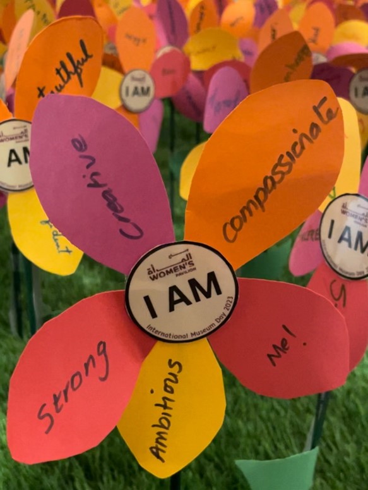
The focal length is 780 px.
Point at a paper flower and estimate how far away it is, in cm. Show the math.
Location: (178, 280)
Edge pixels: (64, 457), (285, 84)
Size in the image = sqrt((285 - 64)^2 + (457 - 84)^2) = 434 px
Actual size ≈ 22.4 cm
Distance from the camera = focal length * actual size / size in the image = 780 * 22.4 / 434 = 40.3 cm
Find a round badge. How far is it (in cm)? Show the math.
Location: (181, 291)
Edge pixels: (125, 303), (237, 280)
Size in the image = sqrt((237 - 125)^2 + (303 - 280)^2) = 114 px
Actual size ≈ 5.9 cm
Distance from the camera = focal length * actual size / size in the image = 780 * 5.9 / 114 = 40.4 cm
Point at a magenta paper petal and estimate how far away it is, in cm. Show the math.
Location: (98, 181)
Edge pixels: (47, 96), (142, 254)
Size in the image = sqrt((142 - 47)^2 + (254 - 96)^2) = 184 px
Actual size ≈ 9.3 cm
Distance from the camera = focal length * actual size / size in the image = 780 * 9.3 / 184 = 39.4 cm
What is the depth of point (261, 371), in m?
0.43
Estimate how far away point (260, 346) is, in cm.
42.3
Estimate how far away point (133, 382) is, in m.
0.41
